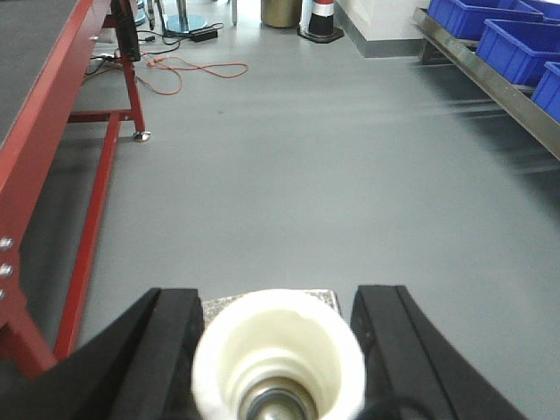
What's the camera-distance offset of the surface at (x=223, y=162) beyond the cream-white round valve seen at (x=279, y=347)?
Approx. 1.75 metres
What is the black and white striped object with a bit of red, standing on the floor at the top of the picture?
A traffic cone
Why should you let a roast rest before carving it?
Resting lets the juices settle back into the meat, so less runs out when you cut it.
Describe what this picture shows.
A gripper with two black fingers is at a round cream-white object, above a grey floor with a red metal frame on the left and blue bins on the right.
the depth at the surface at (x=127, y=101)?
Approx. 2.17 metres
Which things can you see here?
A round cream-white object, black gripper fingers, a red metal frame, blue plastic bins, a traffic cone, and some cables on a grey floor.
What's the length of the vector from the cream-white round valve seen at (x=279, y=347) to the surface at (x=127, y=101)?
Approx. 2.26 metres
